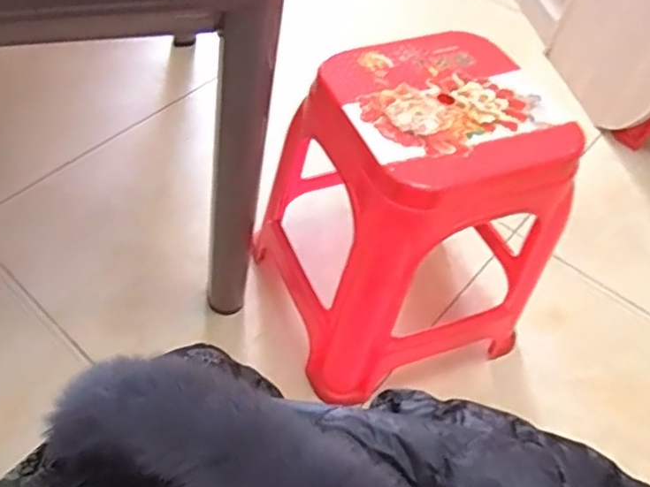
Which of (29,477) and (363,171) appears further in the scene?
(363,171)

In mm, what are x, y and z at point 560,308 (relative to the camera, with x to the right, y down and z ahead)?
(419, 115, 1178)

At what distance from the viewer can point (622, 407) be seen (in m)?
1.134

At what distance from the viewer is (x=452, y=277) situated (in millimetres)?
1223

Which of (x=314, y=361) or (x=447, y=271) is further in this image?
(x=447, y=271)

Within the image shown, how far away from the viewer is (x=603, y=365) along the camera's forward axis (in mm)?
1156

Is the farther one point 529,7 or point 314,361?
point 529,7

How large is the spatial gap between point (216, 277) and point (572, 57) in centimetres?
114.1

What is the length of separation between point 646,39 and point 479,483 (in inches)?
51.08

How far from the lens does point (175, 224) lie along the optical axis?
1220 mm

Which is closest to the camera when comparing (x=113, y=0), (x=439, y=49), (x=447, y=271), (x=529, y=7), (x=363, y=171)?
(x=113, y=0)

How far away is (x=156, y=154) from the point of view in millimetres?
1342

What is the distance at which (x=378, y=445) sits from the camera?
422 millimetres

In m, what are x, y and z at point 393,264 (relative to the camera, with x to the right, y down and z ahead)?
(0.085, 0.027, 0.811)

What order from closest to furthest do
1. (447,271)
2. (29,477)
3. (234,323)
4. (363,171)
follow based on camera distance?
(29,477), (363,171), (234,323), (447,271)

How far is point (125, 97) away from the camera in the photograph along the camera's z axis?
4.742 feet

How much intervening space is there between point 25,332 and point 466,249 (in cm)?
85.7

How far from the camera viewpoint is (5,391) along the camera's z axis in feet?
3.171

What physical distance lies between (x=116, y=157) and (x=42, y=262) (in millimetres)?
320

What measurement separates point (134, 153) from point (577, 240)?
998mm

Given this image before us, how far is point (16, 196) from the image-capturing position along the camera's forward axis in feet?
3.971

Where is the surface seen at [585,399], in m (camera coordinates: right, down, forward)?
(0.449, 0.271, 1.151)

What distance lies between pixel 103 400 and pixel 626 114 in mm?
1399
